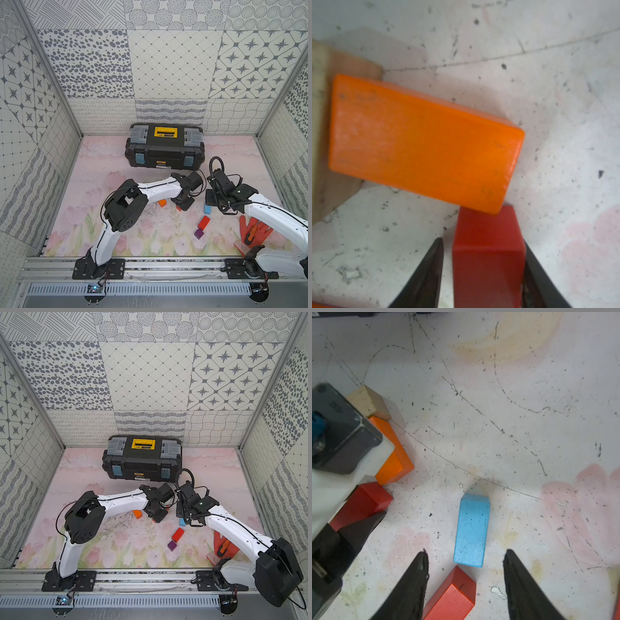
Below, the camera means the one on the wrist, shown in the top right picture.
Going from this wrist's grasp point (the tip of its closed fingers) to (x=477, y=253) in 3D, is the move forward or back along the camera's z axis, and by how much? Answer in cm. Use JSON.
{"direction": "back", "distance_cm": 3.0}

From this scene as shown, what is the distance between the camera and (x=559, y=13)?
6.7 cm

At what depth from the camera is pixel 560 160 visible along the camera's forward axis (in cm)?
8.2

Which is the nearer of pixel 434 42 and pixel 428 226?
pixel 434 42

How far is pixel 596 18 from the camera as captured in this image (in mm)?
66

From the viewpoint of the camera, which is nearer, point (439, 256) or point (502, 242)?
point (502, 242)

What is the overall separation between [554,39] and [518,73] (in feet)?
0.06

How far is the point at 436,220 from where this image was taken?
0.10m

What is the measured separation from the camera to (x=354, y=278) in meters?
0.11

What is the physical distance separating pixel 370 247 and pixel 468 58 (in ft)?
0.36

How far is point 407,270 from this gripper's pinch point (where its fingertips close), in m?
0.05

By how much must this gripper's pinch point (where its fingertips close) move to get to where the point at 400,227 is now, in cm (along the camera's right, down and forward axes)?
(-4.4, -1.0, 0.4)

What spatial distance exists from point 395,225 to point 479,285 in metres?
0.06

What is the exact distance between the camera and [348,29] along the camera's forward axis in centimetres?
7.6

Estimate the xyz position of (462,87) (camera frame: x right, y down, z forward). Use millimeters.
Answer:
(-2, -28, 78)

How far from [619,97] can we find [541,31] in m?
0.04

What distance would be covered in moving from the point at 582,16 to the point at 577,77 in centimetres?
2.2

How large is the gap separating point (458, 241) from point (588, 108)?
78mm

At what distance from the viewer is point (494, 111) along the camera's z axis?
79mm

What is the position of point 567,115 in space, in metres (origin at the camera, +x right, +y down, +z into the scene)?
(0.047, -0.017, 0.077)

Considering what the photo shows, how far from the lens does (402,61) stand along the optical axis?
7.7 centimetres

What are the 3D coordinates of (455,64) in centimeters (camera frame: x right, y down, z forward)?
(-0.4, -3.7, 7.5)

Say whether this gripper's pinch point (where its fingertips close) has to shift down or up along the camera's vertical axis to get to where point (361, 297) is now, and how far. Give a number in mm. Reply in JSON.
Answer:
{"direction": "down", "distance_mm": 35}

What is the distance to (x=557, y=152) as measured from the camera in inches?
3.21
